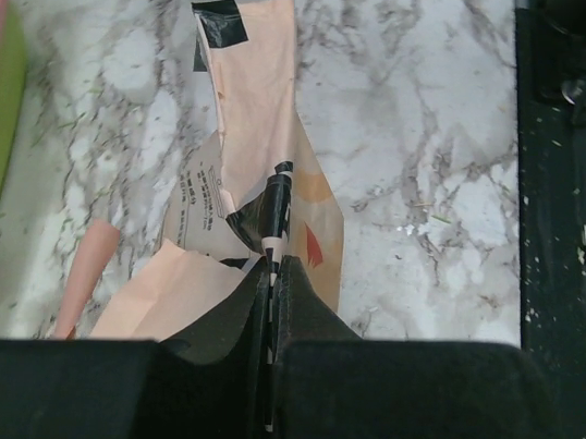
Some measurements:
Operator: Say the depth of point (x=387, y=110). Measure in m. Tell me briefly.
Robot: Maybe 0.356 metres.
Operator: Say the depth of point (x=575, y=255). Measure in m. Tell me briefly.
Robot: Maybe 0.317 metres.
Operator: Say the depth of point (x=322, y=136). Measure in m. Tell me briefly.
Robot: Maybe 0.344 metres.
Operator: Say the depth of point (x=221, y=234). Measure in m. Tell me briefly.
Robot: Maybe 0.172 metres.
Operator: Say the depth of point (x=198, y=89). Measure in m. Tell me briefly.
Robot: Maybe 0.355 metres.
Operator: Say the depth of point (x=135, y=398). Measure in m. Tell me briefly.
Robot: Maybe 0.031 metres.
